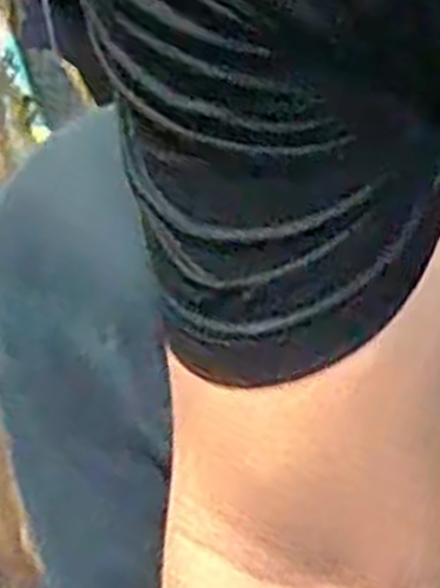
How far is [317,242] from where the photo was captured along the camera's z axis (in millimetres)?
282

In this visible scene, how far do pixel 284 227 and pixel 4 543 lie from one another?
52.0cm

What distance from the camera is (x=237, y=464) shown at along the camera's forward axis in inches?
12.33

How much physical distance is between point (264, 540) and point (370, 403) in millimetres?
58

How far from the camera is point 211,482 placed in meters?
0.328

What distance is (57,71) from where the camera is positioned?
2.346 ft

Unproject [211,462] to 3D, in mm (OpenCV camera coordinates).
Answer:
(-3, 51, 327)

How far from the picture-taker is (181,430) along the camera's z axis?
0.347 meters

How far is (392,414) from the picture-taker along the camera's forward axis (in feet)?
1.046

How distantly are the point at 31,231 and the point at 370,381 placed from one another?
0.436ft

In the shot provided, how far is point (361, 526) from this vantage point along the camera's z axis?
32.6 cm

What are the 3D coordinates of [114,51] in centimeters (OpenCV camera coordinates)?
(-2.9, -6.7, 27.8)

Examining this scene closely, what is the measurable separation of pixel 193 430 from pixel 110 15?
13.6 cm

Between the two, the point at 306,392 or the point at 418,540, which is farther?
the point at 418,540

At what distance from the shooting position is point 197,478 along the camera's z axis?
337 mm

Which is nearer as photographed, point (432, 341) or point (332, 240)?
point (332, 240)

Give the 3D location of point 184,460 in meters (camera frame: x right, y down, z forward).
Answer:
(-0.012, 0.053, 0.344)

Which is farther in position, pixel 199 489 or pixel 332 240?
pixel 199 489

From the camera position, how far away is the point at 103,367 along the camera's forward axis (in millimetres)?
363

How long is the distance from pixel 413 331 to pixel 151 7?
4.90 inches
